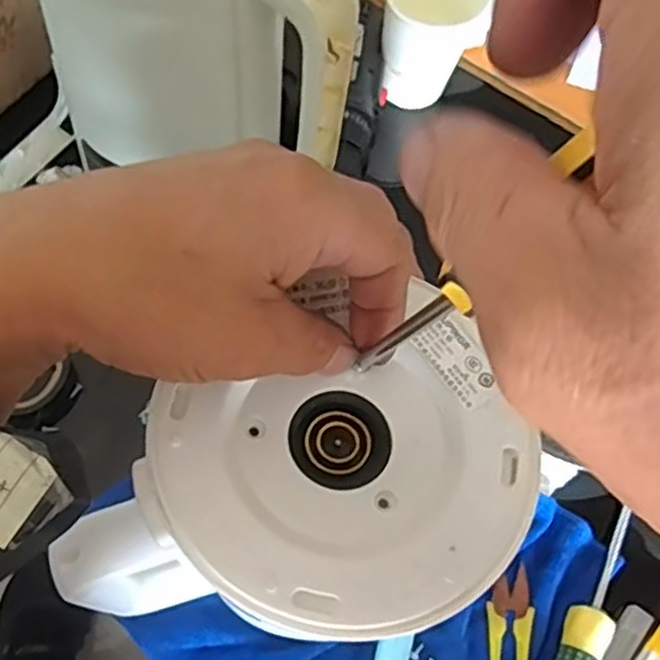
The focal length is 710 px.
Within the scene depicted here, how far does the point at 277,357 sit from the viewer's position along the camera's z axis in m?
0.223

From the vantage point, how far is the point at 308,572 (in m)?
0.234

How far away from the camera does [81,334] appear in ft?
0.643

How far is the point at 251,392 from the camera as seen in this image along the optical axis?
0.267m

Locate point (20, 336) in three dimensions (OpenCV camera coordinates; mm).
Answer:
(-87, 3, 190)

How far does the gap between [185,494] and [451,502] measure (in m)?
0.094

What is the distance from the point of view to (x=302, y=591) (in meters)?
0.230

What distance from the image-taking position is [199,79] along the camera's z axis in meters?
0.379

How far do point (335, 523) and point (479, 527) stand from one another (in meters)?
0.050

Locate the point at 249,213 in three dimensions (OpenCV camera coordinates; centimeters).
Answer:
(-2.4, -3.1, 20.2)

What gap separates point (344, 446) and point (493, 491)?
0.055 metres

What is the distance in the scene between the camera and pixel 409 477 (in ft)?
0.854

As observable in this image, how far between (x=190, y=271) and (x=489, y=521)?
13.6 cm

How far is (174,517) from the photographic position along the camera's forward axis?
0.762 ft

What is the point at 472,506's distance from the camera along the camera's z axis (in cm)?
25.3

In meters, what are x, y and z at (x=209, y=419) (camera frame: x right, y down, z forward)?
(-0.045, 0.034, 0.253)

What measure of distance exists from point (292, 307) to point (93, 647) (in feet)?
2.471
